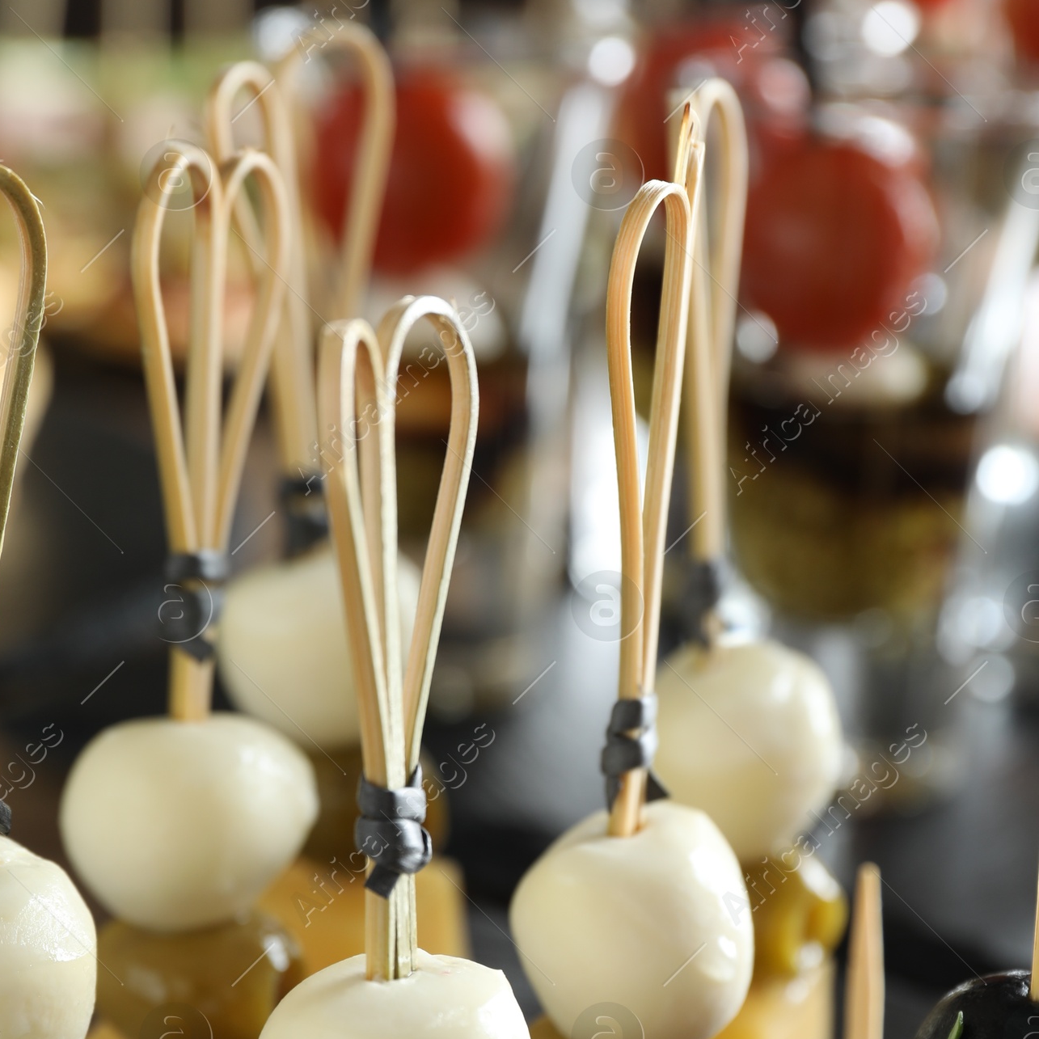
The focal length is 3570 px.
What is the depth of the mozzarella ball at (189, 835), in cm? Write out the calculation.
Endpoints: (59, 817), (315, 817)
True size ≈ 2.5 cm
Apparent size = 315 − 59 = 256 px
Depth = focal length × true size ÷ apparent size = 3570 × 2.5 ÷ 256 = 34.9 cm
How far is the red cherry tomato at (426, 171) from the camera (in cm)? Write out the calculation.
Endpoints: (413, 64), (413, 274)
True size ≈ 2.8 cm
Apparent size = 274 − 64 = 210 px
Depth = focal length × true size ÷ apparent size = 3570 × 2.8 ÷ 210 = 47.6 cm
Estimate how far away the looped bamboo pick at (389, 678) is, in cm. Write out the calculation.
Endpoints: (397, 304), (397, 976)
True size ≈ 5.7 cm
Apparent size = 976 − 304 = 672 px
Depth = focal length × true size ÷ apparent size = 3570 × 5.7 ÷ 672 = 30.3 cm
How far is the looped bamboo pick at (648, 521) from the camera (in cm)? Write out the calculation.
Endpoints: (685, 121), (630, 835)
True size ≈ 6.5 cm
Apparent size = √((685 − 630)² + (835 − 121)²) = 716 px
Depth = focal length × true size ÷ apparent size = 3570 × 6.5 ÷ 716 = 32.4 cm
